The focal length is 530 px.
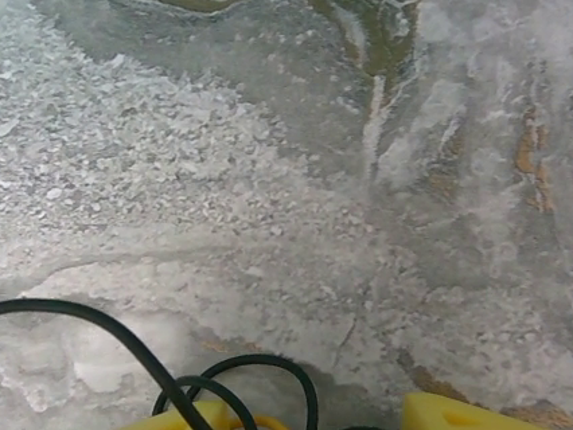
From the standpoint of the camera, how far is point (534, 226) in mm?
99

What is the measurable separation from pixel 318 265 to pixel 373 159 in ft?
0.080

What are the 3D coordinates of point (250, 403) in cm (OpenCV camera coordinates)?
(-0.7, 3.7, 10.1)

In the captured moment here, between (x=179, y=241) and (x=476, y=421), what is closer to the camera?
(x=476, y=421)

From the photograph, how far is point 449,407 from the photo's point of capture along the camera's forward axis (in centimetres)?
8.2

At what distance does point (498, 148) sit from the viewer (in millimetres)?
103

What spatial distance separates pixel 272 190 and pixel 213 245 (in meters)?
0.017

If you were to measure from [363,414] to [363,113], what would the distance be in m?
0.060

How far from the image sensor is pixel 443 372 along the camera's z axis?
97 millimetres

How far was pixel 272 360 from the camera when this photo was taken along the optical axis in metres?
0.101

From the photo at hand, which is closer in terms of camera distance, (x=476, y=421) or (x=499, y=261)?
(x=476, y=421)

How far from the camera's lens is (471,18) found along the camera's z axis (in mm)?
110

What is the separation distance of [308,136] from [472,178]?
1.35 inches

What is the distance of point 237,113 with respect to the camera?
11.4 centimetres

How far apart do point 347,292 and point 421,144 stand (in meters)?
0.034

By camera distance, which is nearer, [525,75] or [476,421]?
[476,421]

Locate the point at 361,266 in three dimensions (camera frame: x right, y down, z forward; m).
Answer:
(0.015, 0.010, 0.103)

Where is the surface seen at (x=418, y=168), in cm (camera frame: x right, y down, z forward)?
(2.7, -0.9, 10.5)

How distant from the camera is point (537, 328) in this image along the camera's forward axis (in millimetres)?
96

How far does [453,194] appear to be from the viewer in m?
0.103
